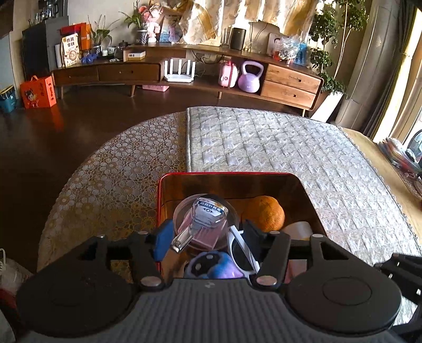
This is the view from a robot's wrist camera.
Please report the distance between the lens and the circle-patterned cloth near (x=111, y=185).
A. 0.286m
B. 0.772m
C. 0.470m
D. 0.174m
A.
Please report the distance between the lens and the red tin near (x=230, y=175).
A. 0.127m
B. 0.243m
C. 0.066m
B.
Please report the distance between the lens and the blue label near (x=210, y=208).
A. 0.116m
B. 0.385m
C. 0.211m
C.
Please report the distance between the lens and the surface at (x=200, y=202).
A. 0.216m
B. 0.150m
A.
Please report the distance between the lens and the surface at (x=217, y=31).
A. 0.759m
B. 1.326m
B.
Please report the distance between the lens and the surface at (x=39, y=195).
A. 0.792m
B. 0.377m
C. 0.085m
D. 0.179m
A.
